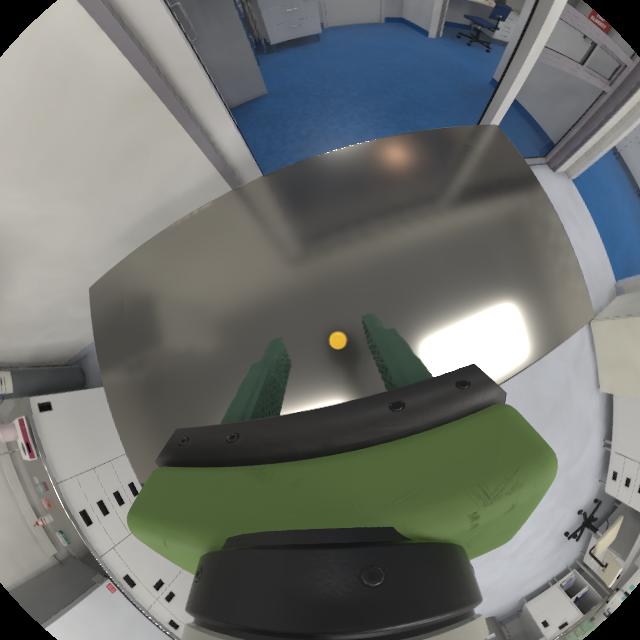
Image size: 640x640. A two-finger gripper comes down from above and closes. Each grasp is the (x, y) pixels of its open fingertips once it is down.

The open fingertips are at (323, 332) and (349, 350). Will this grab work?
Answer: Yes

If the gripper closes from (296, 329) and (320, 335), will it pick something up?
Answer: No

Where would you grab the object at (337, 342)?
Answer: [[337, 325], [337, 353]]

